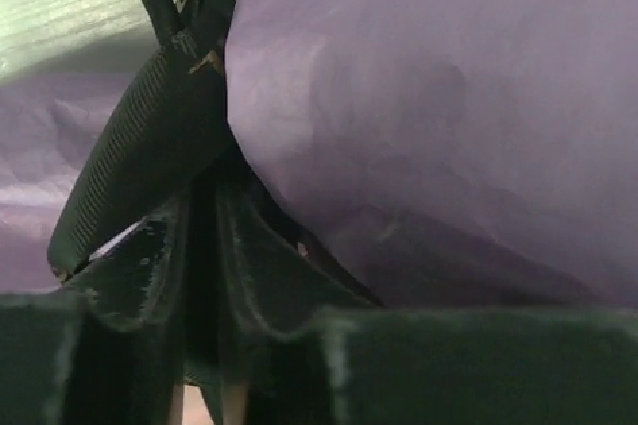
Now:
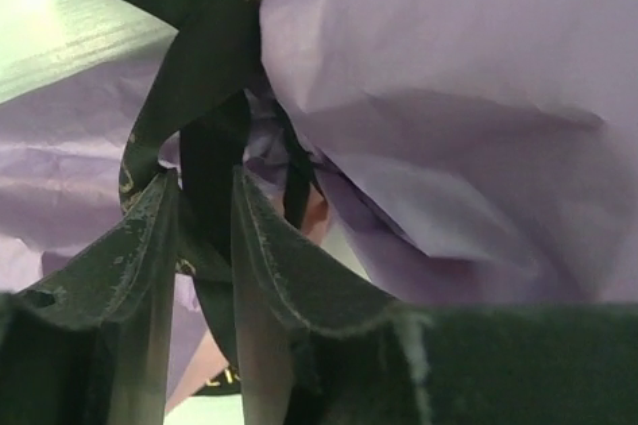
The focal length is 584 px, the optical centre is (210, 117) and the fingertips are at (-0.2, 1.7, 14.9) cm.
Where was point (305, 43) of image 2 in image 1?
[286, 106]
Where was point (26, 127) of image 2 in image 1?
out of view
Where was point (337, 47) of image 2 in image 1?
[326, 116]
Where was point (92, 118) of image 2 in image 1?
[21, 157]
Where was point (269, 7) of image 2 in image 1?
[237, 47]
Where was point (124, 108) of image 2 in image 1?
[62, 146]
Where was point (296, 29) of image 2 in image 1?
[274, 84]
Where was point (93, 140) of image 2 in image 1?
[25, 189]
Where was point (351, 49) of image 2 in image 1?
[343, 119]
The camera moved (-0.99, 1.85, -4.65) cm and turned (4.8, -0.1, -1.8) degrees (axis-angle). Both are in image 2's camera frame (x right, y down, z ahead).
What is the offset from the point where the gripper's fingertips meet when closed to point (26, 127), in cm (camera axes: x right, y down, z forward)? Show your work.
Same point in image 1: out of view, so can't triangulate
Estimated depth: about 20.7 cm
Right of the camera = (x - centre x) * depth / focal length = (26 - 210) * 20.7 / 584 = -6.5 cm
Down from the camera = (y - centre y) * depth / focal length = (127 - 117) * 20.7 / 584 = 0.4 cm
Offset = (right, down, depth) - fingertips = (-6.5, 0.4, 20.7) - (-0.2, 1.7, 14.9) = (-6.3, -1.3, 5.8) cm
Would the fingertips close on that exact spot? no
